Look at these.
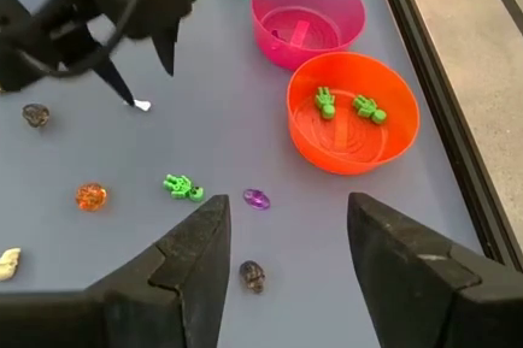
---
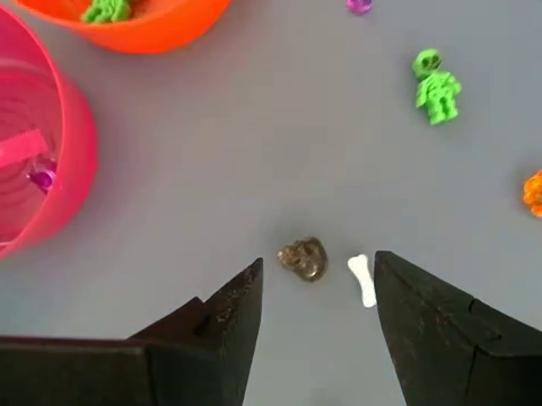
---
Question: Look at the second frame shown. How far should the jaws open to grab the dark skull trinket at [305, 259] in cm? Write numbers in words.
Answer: two centimetres

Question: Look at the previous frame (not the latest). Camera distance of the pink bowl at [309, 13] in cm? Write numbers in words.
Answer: forty-five centimetres

